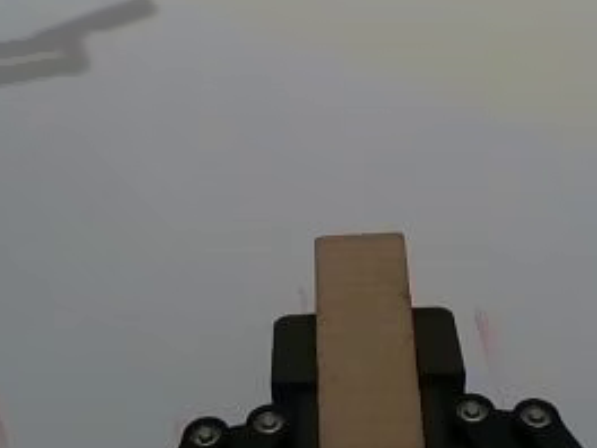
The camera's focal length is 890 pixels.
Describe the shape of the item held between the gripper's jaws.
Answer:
It is a long rectangular block with straight sides.
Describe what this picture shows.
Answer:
A black gripper holds a tan, wood-like block over a pale surface with faint reddish marks and a grey shadow at the upper left.
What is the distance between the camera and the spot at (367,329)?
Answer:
15.9 centimeters
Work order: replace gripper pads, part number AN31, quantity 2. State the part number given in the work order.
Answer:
The part number is AN31.
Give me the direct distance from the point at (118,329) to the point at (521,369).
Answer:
9.0 centimeters
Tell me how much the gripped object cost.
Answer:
Can't tell from the photo.
